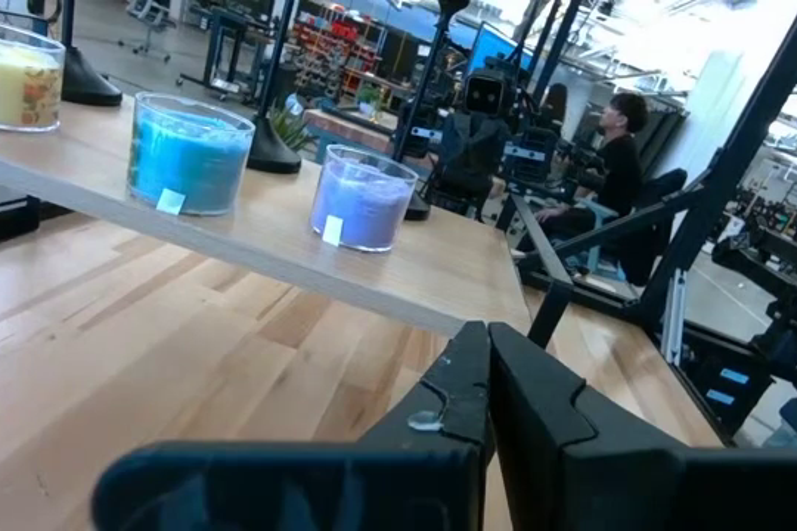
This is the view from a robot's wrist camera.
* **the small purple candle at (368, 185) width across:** 5 centimeters
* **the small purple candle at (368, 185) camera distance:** 25 centimeters
